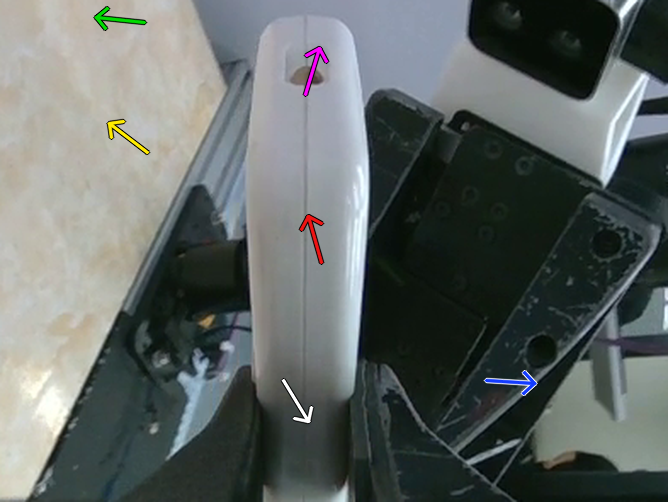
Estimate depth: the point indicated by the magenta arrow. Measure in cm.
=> 11.3 centimeters
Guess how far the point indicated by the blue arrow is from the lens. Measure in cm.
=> 20.7 centimeters
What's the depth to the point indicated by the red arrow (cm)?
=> 9.9 centimeters
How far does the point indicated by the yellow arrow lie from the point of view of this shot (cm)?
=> 55.9 centimeters
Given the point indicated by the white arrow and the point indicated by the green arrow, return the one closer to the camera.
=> the point indicated by the white arrow
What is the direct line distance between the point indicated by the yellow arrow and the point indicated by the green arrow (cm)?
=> 8.0 centimeters
